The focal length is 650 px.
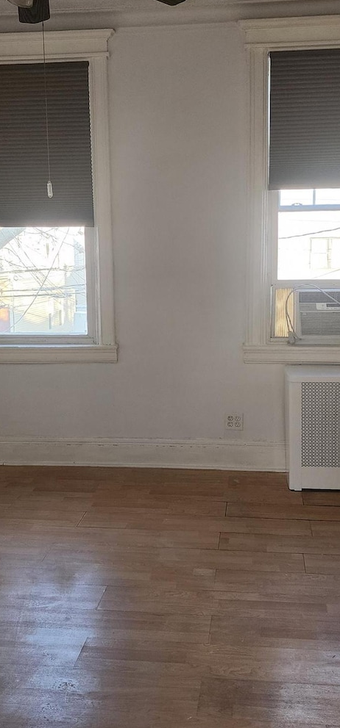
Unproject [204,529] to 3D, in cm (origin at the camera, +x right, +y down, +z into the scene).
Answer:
(18, 85, 337)

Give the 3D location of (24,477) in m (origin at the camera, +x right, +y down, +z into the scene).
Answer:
(-0.92, 0.72, 4.16)

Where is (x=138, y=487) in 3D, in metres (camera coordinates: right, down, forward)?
(-0.19, 0.74, 3.95)

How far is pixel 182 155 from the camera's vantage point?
3930mm

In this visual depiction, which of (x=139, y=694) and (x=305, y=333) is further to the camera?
(x=305, y=333)

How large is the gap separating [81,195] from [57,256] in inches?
16.8

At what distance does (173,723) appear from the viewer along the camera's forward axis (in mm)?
2033

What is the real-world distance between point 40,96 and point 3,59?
1.05 feet

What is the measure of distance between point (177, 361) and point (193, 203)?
994mm

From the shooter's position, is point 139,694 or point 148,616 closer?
point 139,694

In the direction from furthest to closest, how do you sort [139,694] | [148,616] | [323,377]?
1. [323,377]
2. [148,616]
3. [139,694]

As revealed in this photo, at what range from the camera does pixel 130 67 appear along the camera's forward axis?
3893 mm

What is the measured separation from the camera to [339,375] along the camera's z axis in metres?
3.71

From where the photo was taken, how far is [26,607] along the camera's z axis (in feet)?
8.85

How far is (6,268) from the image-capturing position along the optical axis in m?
4.27

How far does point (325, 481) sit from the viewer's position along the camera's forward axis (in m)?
3.81

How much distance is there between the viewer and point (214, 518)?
350 centimetres

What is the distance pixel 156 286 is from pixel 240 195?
77cm

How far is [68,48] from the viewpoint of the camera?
12.9 feet

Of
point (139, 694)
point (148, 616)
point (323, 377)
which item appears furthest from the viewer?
point (323, 377)

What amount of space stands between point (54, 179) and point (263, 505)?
2359mm

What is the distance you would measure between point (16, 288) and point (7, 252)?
0.24 metres

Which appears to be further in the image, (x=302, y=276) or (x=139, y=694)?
(x=302, y=276)
